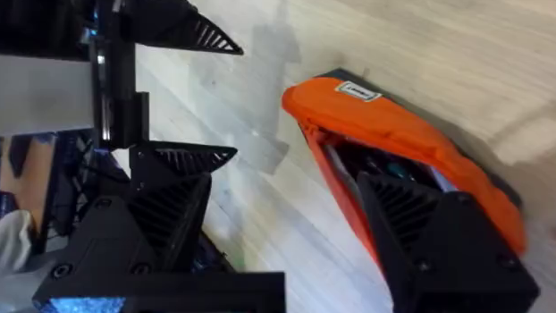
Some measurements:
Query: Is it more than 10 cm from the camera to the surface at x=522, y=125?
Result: yes
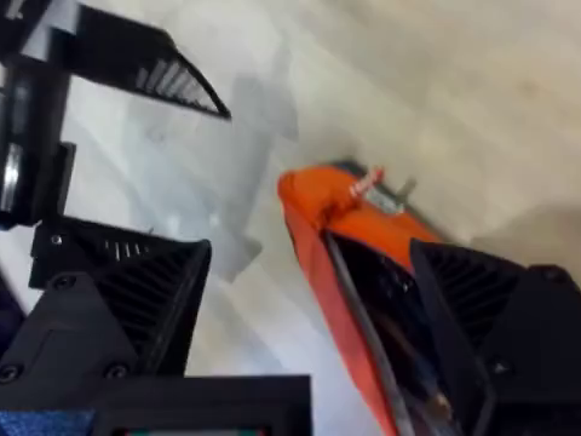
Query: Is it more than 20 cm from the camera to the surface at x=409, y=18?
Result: yes
